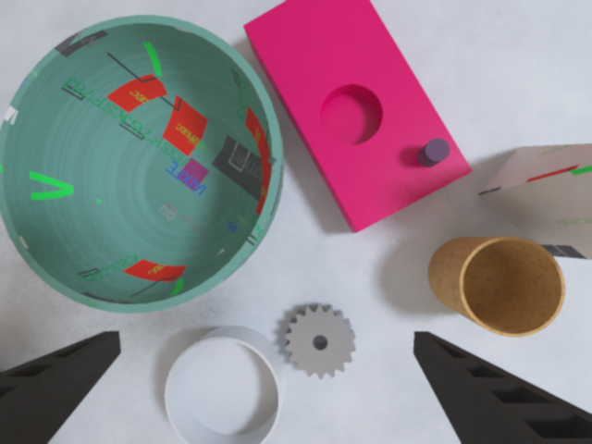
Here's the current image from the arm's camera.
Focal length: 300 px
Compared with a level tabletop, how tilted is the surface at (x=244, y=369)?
0°.
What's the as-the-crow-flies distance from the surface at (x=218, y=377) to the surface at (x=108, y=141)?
18.7 centimetres.
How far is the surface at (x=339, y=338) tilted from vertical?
90°.
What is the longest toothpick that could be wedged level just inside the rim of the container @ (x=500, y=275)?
5.0 centimetres.
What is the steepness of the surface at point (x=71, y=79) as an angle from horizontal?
85°.
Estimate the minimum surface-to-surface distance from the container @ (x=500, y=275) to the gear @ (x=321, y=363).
6.1 centimetres.
